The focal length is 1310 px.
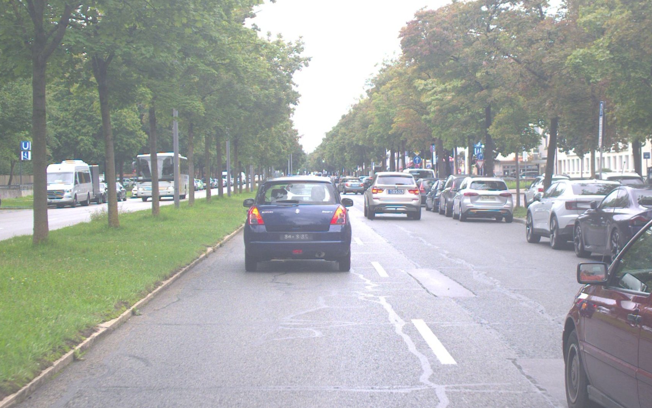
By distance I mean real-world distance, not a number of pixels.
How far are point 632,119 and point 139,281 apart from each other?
18.0 m

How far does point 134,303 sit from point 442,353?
4307mm

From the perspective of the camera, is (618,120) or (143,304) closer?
(143,304)

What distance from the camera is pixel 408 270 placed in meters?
20.9

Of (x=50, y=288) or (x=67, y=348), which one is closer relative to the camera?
(x=67, y=348)

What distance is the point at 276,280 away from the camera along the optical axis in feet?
62.2

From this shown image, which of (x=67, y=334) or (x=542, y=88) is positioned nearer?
(x=67, y=334)

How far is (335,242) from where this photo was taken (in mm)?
19495

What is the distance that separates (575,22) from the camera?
3810cm

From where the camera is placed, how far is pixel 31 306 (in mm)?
13249

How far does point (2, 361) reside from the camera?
9353mm

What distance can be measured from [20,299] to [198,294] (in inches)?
136

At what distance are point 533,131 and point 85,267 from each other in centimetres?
3616

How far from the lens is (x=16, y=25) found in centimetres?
2181

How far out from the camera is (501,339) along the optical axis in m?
12.4

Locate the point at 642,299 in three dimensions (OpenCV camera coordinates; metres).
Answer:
(1.66, 0.50, 6.90)

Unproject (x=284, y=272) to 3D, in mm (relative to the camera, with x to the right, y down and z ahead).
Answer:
(-647, 1049, 20436)

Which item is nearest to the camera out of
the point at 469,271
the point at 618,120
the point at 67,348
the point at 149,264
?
the point at 67,348

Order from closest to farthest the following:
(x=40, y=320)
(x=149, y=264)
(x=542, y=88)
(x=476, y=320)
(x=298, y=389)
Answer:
(x=298, y=389), (x=40, y=320), (x=476, y=320), (x=149, y=264), (x=542, y=88)

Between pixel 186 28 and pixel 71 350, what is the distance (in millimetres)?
13101

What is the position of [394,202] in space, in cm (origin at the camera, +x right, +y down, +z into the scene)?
(233, -5, 4449)

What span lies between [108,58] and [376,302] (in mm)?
15057

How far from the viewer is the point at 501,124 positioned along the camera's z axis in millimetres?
58382
